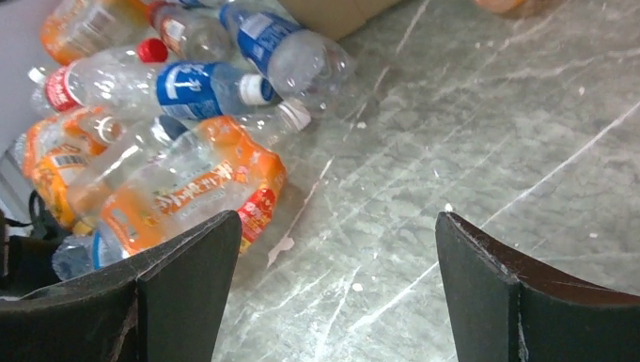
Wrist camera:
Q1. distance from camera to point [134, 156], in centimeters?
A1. 41.3 centimeters

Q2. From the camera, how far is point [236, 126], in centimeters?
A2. 37.7 centimeters

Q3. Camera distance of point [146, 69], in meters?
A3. 0.461 meters

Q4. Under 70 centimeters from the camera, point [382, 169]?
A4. yep

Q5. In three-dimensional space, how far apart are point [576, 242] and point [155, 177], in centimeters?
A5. 33.3 centimeters

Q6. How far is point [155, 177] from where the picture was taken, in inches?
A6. 14.3 inches

